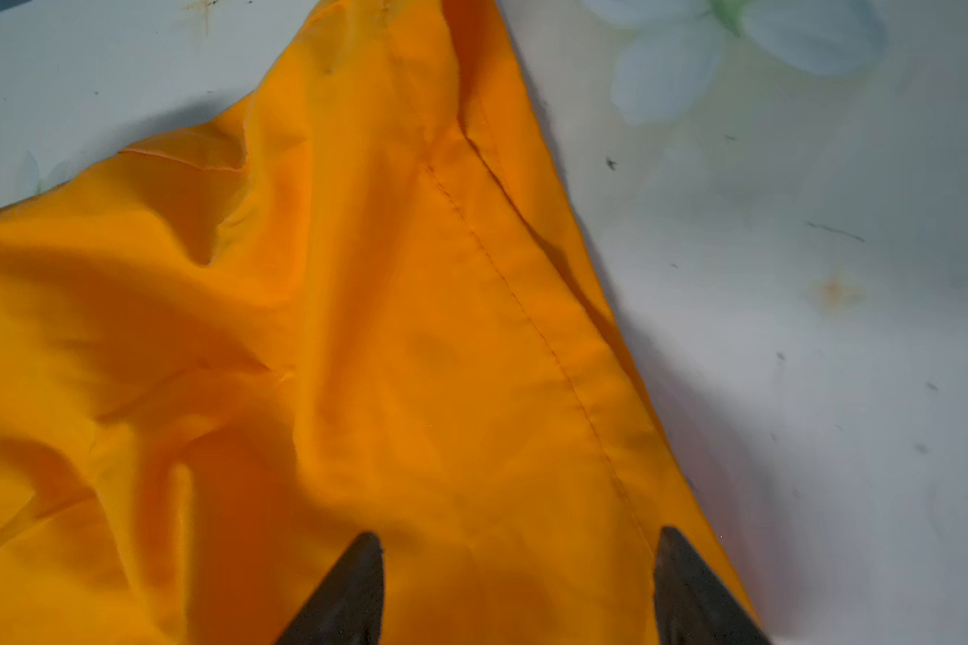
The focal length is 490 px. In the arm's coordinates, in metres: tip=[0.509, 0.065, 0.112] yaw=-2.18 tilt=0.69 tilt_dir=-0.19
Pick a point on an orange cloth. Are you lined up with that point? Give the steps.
Orange cloth: at (330, 311)
Spot straight below the gripper: (571, 464)
Offset right in the picture ≈ -0.088 m
Offset up in the picture ≈ 0.049 m
Picture right, in the arm's axes = (cos(yaw), sin(yaw)) = (cos(-2.18), sin(-2.18)) = (-0.572, -0.820)
Picture up, in the arm's axes = (-sin(yaw), cos(yaw)) = (0.820, -0.572)
Move = offset right × picture right + offset up × picture up = -0.088 × (-0.572, -0.820) + 0.049 × (0.820, -0.572) = (0.091, 0.044) m
New position = tip + move = (0.509, 0.065) + (0.091, 0.044) = (0.600, 0.109) m
Length of the move = √(0.091² + 0.044²) = 0.101 m
Lined up (within 0.02 m)? 0.101 ≥ 0.02, so no
